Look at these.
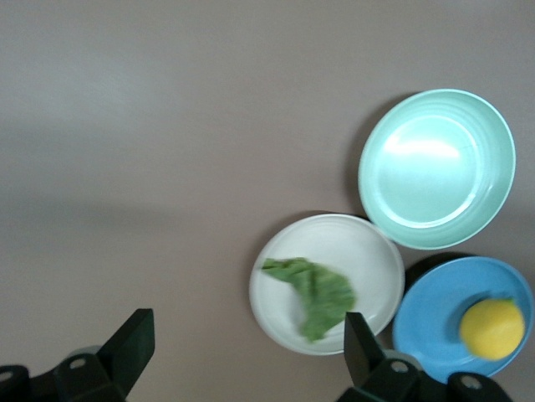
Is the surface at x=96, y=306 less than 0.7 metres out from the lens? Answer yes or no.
yes
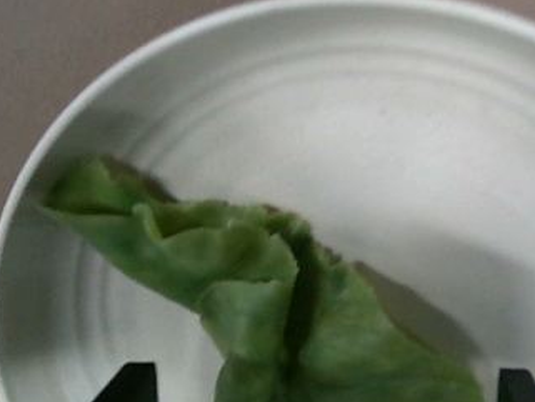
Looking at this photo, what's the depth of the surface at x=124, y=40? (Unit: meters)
Its depth is about 0.171 metres.
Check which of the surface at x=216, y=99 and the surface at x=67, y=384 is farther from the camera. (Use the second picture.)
The surface at x=67, y=384 is further away.
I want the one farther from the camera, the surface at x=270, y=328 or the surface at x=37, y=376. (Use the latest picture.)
The surface at x=37, y=376 is the farther one.
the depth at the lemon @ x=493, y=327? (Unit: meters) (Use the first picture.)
Looks like 0.415 metres.
